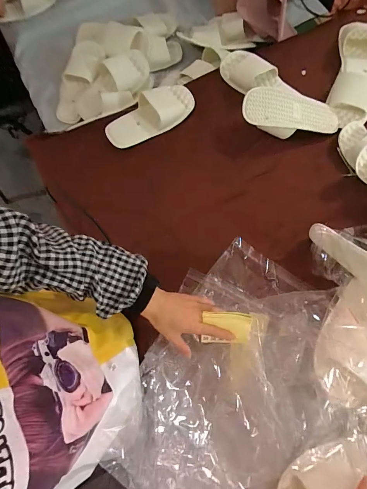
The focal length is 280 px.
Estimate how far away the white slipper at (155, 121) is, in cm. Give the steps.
Opposite edges: (105, 133), (192, 95)
Actual size across the line of sight ≈ 23.1 cm
Apparent size = √((192 - 105)² + (133 - 95)²) = 95 px
Distance from the camera = focal length × actual size / apparent size = 280 × 23.1 / 95 = 68.1 cm
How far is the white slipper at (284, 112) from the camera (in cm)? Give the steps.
Opposite edges: (243, 100), (336, 132)
Actual size across the line of sight ≈ 23.0 cm
Apparent size = √((336 - 243)² + (132 - 100)²) = 98 px
Distance from the camera = focal length × actual size / apparent size = 280 × 23.0 / 98 = 65.7 cm
